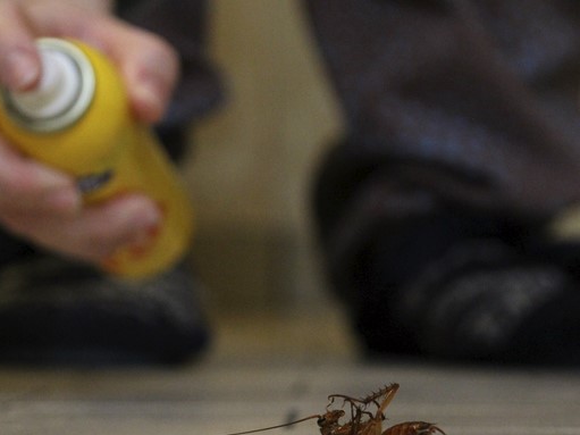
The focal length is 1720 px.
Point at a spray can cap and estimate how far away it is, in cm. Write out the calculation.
Position in the image: (55, 89)
Edge pixels: (27, 128), (81, 50)
Size in the image = √((81 - 27)² + (128 - 50)²) = 95 px
True size ≈ 3.7 cm
Distance from the camera = focal length × true size / size in the image = 1720 × 3.7 / 95 = 67.0 cm
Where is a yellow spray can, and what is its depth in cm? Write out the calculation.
Position in the image: (97, 144)
Edge pixels: (38, 40), (181, 256)
Size in the image = √((181 - 38)² + (256 - 40)²) = 259 px
True size ≈ 10.3 cm
Distance from the camera = focal length × true size / size in the image = 1720 × 10.3 / 259 = 68.4 cm
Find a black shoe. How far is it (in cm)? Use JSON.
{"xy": [83, 317], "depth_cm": 83.3}
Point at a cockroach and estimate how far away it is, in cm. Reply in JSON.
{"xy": [356, 431], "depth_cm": 50.3}
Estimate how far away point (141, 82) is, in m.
0.69
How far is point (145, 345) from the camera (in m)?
0.84
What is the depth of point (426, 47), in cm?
86.2
